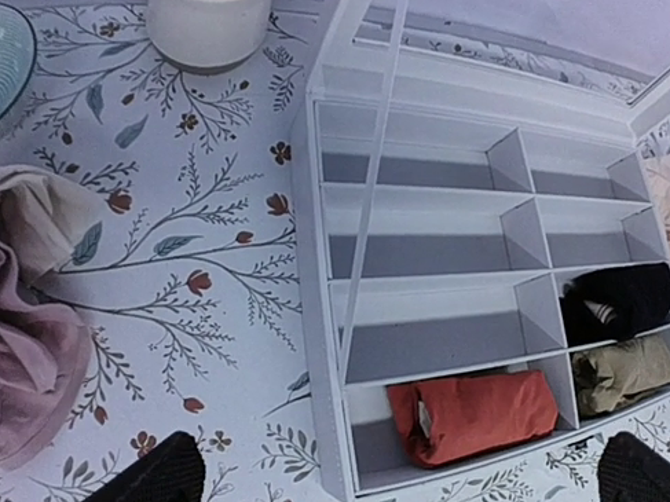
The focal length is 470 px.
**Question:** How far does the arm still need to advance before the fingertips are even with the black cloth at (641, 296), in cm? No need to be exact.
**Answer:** Still 22 centimetres.

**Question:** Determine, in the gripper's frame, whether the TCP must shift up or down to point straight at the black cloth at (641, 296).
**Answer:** You'd move down.

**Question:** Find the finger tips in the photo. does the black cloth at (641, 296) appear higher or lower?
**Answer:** The black cloth at (641, 296) is higher in the photo.

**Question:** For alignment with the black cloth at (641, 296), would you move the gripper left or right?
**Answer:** Right, I think.

